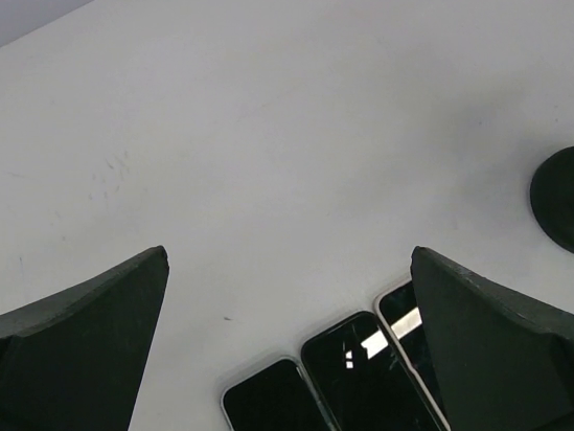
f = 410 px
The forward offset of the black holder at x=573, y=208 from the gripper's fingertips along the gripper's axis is 149mm.
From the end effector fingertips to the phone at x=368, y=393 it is 235mm.
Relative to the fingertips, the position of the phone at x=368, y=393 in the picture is lower.
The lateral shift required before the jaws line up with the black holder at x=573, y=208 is 252mm to the right.
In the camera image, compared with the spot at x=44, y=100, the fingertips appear lower.
